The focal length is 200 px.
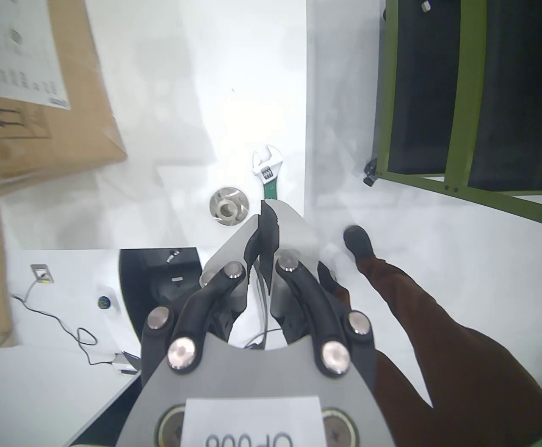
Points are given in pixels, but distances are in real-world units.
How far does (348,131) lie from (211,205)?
753mm

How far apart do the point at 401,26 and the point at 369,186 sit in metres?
0.566

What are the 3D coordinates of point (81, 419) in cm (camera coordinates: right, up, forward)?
(-135.7, -152.3, 129.7)

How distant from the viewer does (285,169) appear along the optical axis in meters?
0.275

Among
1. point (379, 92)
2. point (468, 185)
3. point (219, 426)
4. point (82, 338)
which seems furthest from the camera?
point (82, 338)

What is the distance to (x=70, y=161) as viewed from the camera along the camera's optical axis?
0.188 meters

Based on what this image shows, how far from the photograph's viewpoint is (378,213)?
0.924 meters

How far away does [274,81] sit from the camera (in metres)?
0.242

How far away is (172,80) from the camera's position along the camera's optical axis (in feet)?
0.805

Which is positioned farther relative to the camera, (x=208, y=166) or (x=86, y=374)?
(x=86, y=374)

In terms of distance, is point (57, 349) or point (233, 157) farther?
point (57, 349)

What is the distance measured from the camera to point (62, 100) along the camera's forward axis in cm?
18.4

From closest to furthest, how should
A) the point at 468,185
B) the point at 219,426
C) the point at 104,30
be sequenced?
the point at 219,426 < the point at 104,30 < the point at 468,185

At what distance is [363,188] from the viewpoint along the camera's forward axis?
889 millimetres

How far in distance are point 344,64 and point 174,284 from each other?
3.498 feet

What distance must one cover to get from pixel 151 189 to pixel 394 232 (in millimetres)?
1035

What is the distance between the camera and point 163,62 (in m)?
0.239

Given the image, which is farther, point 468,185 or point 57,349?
point 57,349

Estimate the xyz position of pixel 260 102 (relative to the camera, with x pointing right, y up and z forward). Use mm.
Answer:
(-4, 142, 250)

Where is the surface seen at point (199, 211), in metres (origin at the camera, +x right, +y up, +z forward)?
(-0.095, 0.005, 0.298)

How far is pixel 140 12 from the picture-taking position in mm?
221

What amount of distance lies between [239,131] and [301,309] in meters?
0.239

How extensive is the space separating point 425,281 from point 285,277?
1.311 meters
